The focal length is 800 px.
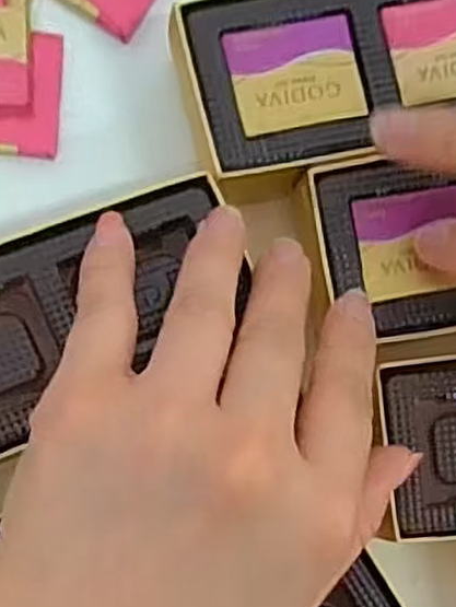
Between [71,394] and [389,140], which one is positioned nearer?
[71,394]

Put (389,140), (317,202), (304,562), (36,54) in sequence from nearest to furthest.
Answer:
1. (304,562)
2. (389,140)
3. (317,202)
4. (36,54)

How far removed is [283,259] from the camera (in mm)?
240

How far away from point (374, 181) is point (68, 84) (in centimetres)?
10.6

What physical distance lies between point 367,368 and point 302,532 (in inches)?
2.65

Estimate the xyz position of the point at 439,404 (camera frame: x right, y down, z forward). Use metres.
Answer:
(0.066, 0.032, 0.245)

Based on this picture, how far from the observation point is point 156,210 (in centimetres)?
24.3

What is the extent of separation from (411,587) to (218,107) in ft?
0.552

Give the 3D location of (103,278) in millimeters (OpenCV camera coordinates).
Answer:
(-32, -6, 211)

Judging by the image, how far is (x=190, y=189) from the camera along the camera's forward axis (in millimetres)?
248

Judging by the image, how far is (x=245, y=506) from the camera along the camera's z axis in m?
0.165

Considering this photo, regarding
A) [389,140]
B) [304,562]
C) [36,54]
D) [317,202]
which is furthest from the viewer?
[36,54]

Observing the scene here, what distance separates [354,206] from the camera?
0.250 m

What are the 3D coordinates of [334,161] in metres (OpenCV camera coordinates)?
(0.032, -0.041, 0.251)

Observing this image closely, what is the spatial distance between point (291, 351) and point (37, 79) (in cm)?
13.1

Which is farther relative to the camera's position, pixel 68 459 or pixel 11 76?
pixel 11 76

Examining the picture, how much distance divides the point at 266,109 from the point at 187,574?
14.7cm

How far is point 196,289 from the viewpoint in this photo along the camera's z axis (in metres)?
0.214

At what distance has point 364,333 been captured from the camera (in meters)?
0.231

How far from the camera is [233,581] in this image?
167 millimetres

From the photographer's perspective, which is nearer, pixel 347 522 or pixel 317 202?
pixel 347 522

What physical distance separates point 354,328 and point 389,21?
9.9 centimetres

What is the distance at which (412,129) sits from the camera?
0.727 ft
